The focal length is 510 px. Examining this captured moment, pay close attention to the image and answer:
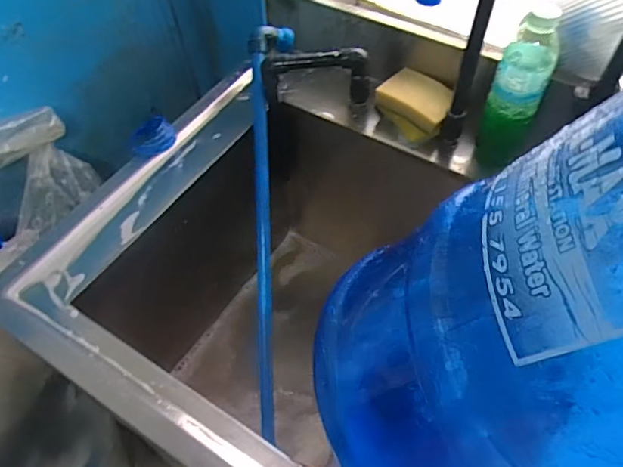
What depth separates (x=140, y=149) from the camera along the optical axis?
2.368 feet

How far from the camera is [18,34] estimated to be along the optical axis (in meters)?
0.69

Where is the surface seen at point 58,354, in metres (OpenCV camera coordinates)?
(-0.277, 0.133, 0.560)

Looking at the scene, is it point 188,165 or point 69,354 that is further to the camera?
point 188,165

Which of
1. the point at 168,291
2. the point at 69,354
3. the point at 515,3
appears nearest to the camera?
the point at 69,354

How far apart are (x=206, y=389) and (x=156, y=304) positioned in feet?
0.55

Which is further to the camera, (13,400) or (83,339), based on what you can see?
(13,400)

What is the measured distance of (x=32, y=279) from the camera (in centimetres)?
60.7

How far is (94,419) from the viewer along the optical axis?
0.73 m

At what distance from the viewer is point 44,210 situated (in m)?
0.80

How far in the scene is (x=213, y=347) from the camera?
936mm

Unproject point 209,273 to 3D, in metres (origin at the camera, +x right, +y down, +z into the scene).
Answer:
(-0.188, 0.074, 0.936)

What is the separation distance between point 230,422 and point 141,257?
37.4cm

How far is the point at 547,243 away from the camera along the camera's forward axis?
0.793 ft

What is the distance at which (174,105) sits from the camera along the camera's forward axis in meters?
1.00

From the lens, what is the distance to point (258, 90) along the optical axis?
737 mm

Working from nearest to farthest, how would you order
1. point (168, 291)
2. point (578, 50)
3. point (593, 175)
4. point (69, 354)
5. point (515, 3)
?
point (593, 175), point (69, 354), point (578, 50), point (515, 3), point (168, 291)

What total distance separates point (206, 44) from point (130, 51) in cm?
17.0

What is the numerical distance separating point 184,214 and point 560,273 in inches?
28.32

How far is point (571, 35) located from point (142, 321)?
729 millimetres

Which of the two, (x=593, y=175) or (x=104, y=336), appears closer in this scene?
(x=593, y=175)

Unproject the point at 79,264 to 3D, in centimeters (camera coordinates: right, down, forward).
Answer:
(-28.5, 3.8, 62.6)

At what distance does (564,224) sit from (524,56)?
0.42 meters
